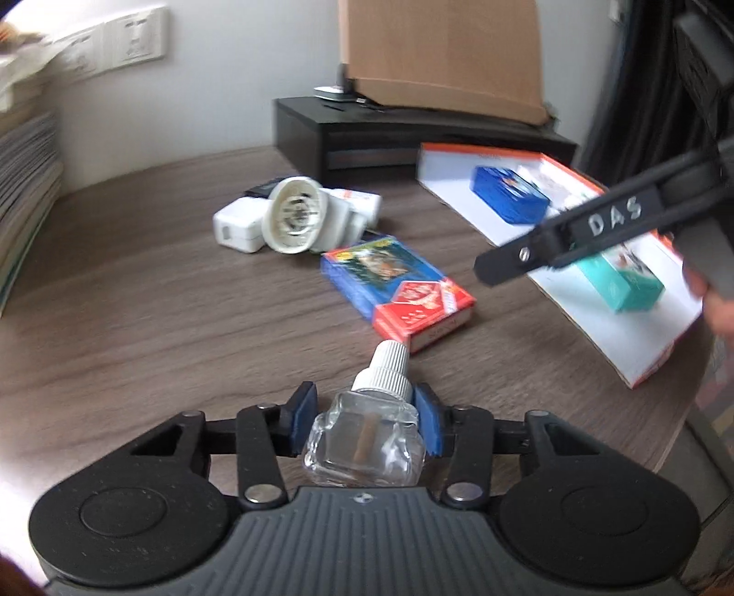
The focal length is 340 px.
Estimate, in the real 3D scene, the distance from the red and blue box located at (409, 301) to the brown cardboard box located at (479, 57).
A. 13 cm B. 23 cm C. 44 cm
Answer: C.
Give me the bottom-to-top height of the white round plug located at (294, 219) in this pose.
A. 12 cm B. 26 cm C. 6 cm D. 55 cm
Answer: C.
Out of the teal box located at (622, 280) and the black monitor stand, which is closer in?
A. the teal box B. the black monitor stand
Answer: A.
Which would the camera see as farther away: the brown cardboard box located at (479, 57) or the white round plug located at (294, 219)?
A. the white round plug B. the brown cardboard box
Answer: B.
